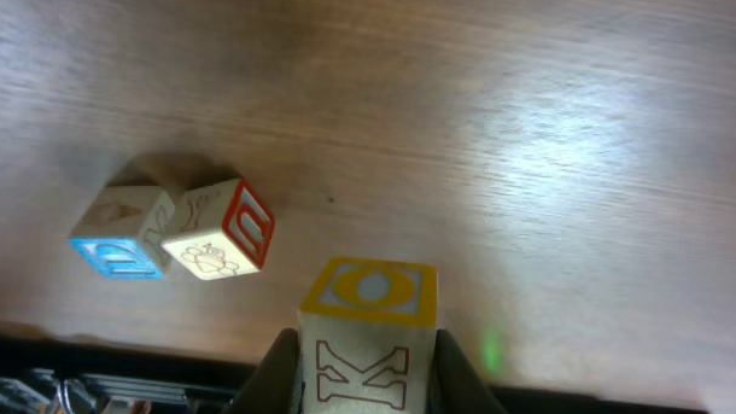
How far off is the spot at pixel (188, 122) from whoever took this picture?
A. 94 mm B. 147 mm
B
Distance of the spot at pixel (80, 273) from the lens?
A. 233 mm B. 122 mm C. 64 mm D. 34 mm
A
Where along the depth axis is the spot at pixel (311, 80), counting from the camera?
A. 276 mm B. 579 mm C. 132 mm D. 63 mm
C
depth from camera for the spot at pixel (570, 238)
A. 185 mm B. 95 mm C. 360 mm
A
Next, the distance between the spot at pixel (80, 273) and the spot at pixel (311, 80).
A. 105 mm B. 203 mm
B
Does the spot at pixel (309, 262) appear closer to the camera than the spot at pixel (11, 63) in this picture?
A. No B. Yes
A
